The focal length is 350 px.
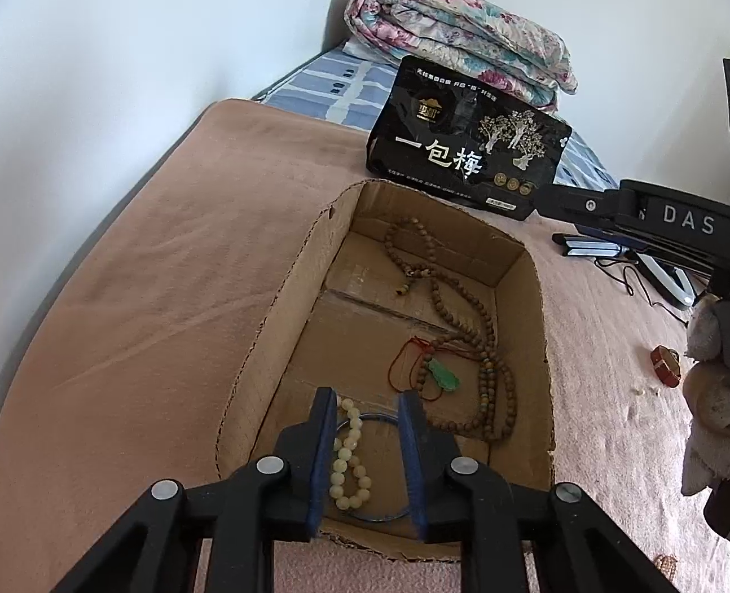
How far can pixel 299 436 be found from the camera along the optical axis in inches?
3.44

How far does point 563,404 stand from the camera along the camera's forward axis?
0.874 feet

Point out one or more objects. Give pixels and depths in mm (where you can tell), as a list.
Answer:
- cream bead bracelet [349,457]
- cardboard box [530,316]: 250 mm
- pink blanket [126,305]: 217 mm

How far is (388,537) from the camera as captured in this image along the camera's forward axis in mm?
156

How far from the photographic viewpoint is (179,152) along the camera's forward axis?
1.113ft

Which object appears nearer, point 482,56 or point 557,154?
point 557,154

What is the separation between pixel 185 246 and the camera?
0.870 feet

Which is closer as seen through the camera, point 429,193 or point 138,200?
point 138,200

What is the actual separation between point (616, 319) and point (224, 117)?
58.3 cm

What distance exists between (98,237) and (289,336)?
236 mm

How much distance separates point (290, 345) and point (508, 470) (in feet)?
0.54

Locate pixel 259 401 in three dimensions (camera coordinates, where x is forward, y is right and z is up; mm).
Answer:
(182, -59, -58)

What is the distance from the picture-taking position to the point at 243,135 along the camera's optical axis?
391 millimetres

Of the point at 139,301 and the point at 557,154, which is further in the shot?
the point at 557,154

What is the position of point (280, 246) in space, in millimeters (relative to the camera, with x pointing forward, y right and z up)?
(292, -72, 43)

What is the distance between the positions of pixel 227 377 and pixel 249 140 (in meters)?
0.31

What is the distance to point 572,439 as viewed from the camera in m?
0.25

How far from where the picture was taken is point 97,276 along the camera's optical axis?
0.22 meters
